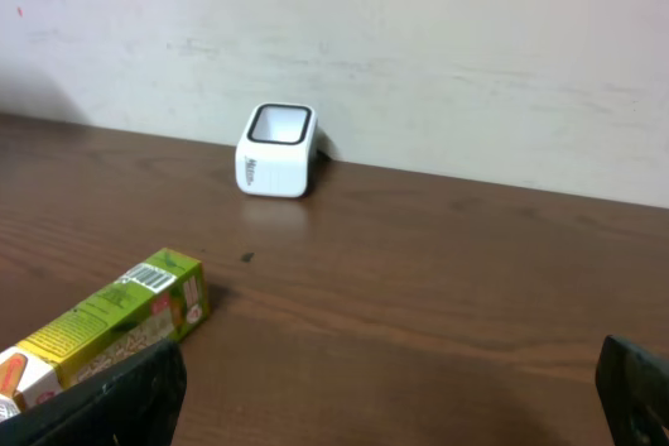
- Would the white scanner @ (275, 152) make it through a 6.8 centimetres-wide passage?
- No.
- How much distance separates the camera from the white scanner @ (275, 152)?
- 48.5 centimetres.
